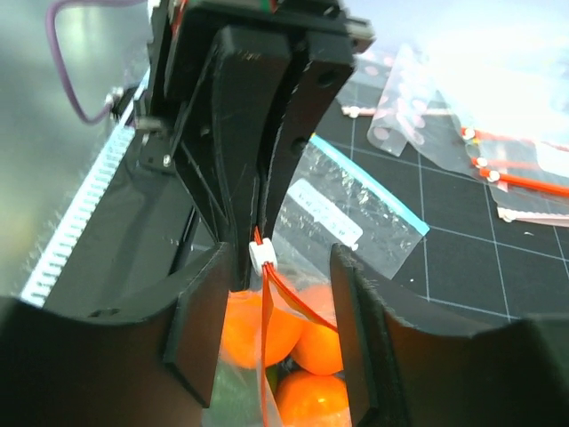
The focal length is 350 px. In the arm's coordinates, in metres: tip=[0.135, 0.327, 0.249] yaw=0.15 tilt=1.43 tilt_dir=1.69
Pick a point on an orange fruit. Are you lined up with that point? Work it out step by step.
Orange fruit: pixel (308, 399)
Going straight down, the gripper lands at: (274, 263)
Offset right in the image: about 0.063 m
Offset up in the image: about -0.044 m
Image right, in the arm's axes = (cos(yaw), sin(yaw)) = (cos(0.15), sin(0.15)) = (0.989, 0.149)
Image up, in the arm's axes = (-sin(yaw), cos(yaw)) = (-0.149, 0.989)
Move = offset right * image right + offset up * image up = 0.063 * (0.989, 0.149) + (-0.044) * (-0.149, 0.989) = (0.069, -0.034) m
New position = tip + move = (0.135, 0.327) + (0.069, -0.034) = (0.204, 0.293) m
Distance to move = sqrt(0.069^2 + (-0.034)^2) = 0.077 m
Lined up (within 0.02 m)? 0.077 >= 0.02, so no
